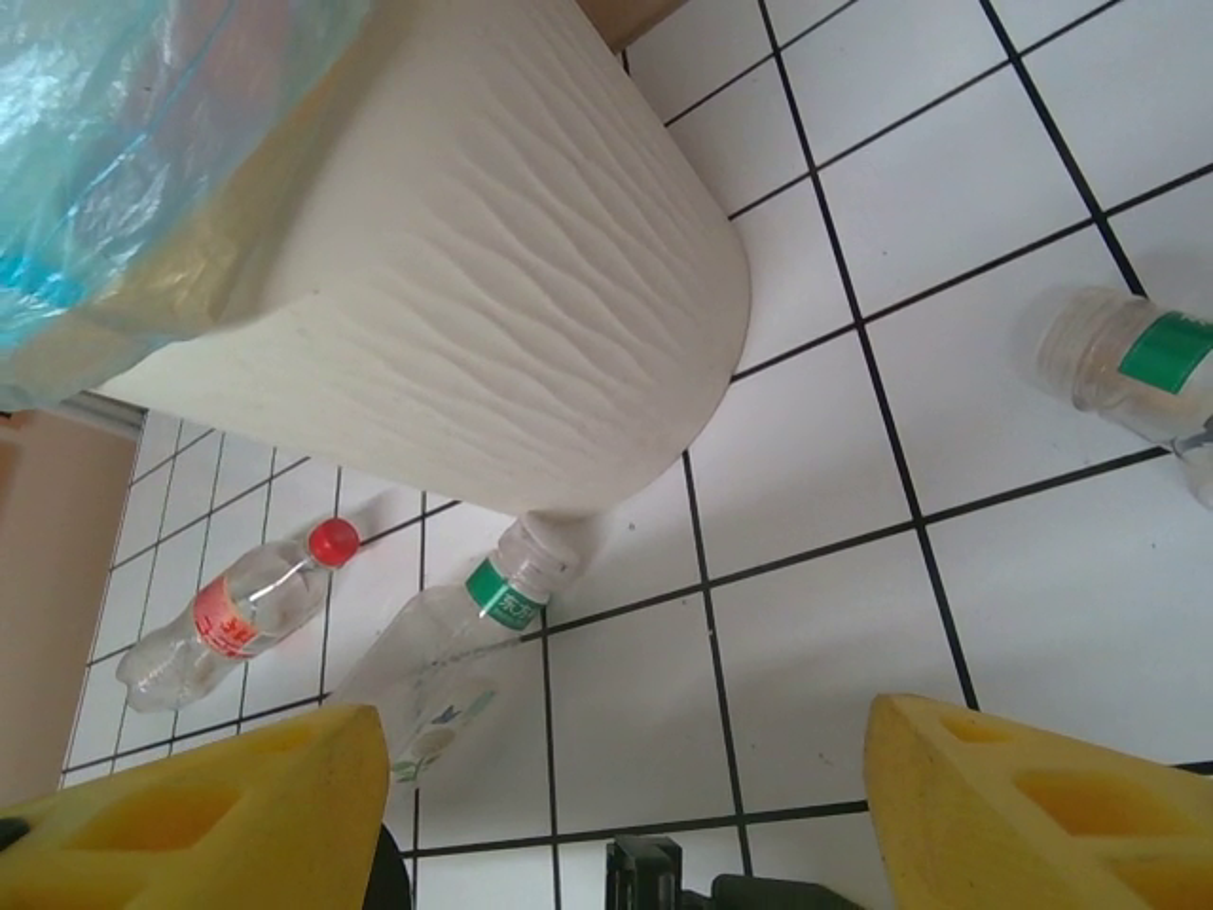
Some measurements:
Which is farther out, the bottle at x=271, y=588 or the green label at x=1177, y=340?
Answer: The bottle
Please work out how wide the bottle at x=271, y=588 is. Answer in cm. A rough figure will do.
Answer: Around 6 cm
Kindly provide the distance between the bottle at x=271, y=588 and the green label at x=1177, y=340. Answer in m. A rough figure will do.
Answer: Around 0.51 m
